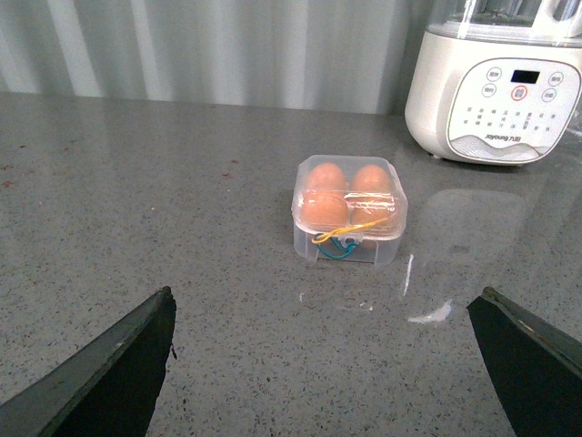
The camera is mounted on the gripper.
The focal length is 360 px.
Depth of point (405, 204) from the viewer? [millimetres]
306 millimetres
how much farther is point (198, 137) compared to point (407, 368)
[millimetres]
349 millimetres
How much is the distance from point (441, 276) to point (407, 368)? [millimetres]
110 millimetres
